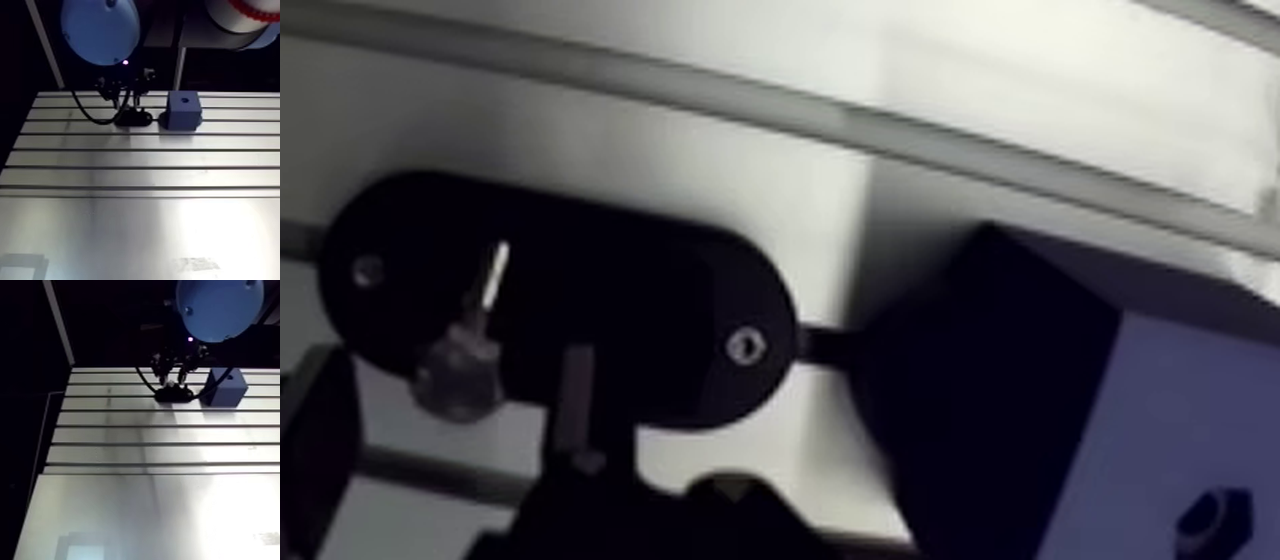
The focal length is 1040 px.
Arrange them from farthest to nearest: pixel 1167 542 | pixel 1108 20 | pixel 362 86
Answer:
1. pixel 1108 20
2. pixel 362 86
3. pixel 1167 542

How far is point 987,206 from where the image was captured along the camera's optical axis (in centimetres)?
23.3

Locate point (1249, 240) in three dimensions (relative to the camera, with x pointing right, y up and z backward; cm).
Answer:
(12.3, 1.0, -25.1)

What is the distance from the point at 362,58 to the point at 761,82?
8.5cm

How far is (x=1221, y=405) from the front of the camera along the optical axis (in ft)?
0.575

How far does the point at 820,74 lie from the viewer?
0.716 feet

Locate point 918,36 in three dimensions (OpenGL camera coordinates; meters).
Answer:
(0.030, 0.053, -0.219)

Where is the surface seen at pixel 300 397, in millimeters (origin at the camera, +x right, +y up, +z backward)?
(-71, -18, -141)

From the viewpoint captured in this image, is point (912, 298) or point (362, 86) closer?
point (362, 86)

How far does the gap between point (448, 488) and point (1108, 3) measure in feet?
0.631

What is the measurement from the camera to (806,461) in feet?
0.797

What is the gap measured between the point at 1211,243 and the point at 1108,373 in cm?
9.7

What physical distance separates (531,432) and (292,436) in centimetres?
10.0

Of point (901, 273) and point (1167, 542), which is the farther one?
point (901, 273)

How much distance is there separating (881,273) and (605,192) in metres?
0.064

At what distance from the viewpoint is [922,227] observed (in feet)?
0.761

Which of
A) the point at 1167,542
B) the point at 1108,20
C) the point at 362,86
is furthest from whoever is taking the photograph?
the point at 1108,20

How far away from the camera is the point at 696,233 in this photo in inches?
8.64

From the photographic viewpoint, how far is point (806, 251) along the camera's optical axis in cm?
22.9

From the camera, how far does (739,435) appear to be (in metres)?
0.238

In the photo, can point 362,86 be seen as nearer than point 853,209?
Yes

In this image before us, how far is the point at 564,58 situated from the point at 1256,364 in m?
0.153

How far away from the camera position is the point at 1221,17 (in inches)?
9.23
